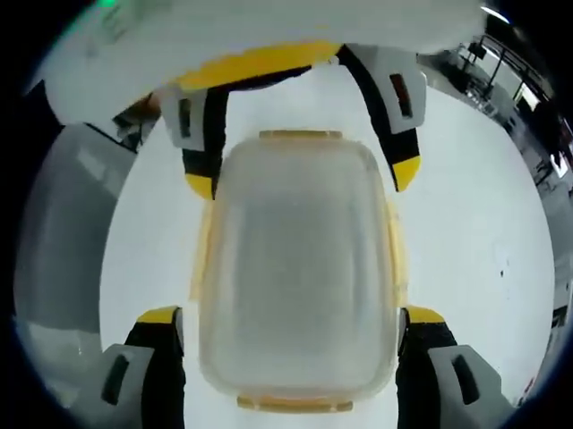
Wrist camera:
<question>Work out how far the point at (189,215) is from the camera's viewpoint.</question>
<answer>0.187 m</answer>
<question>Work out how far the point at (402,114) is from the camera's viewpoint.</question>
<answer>0.070 m</answer>
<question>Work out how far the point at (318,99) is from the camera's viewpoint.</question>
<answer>0.264 m</answer>
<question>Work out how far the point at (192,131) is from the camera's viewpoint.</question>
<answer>0.087 m</answer>
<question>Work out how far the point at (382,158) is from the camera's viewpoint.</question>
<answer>0.221 m</answer>
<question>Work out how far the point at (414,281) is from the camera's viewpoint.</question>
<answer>0.150 m</answer>
